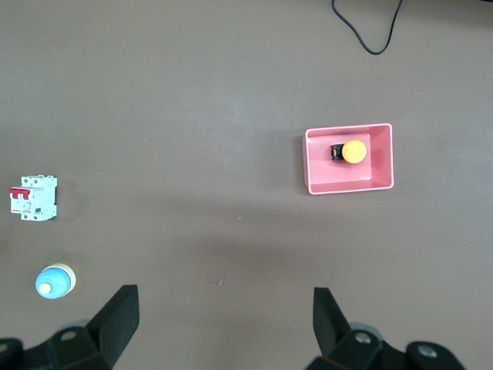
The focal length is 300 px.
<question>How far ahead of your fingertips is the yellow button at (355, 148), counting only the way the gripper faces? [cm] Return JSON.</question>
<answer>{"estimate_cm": 32.6}</answer>
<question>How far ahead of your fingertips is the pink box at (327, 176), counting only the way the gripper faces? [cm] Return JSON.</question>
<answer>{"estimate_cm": 40.5}</answer>
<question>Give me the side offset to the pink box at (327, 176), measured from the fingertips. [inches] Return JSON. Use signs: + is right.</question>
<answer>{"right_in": 6.5}</answer>
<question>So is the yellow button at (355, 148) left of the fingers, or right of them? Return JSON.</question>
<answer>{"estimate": "right"}</answer>
